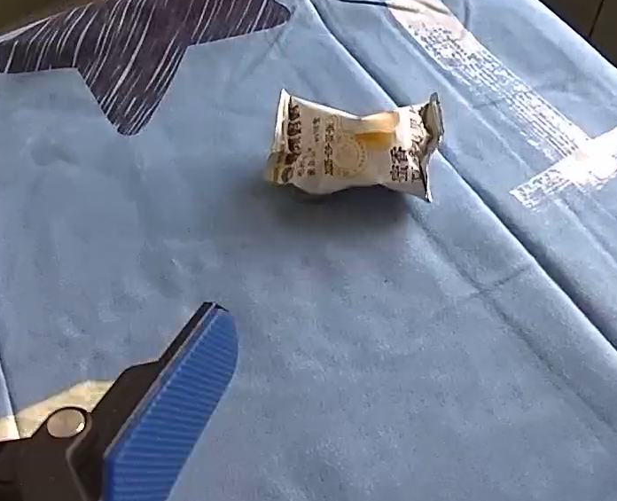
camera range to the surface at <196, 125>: 12.3 inches.
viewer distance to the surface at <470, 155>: 11.4 inches.
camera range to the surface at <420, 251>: 10.2 inches.
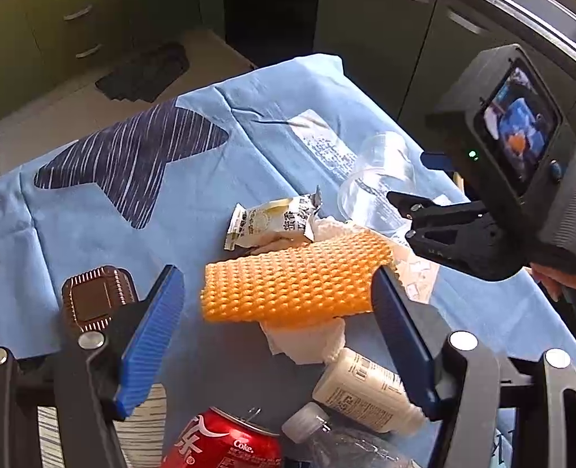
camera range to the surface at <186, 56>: 62.8 inches.
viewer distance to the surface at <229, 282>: 9.1 inches.
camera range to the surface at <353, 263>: 9.5 inches.
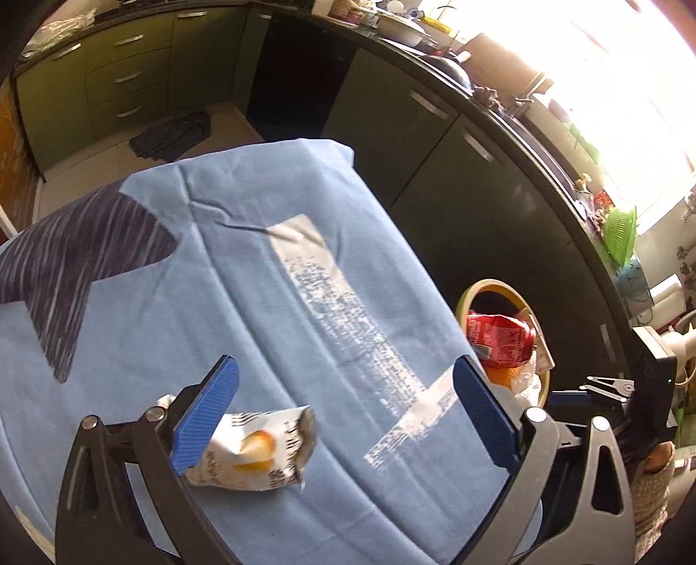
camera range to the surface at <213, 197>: 7.2 inches.
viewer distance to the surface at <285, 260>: 7.8 inches.
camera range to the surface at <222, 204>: 7.3 inches.
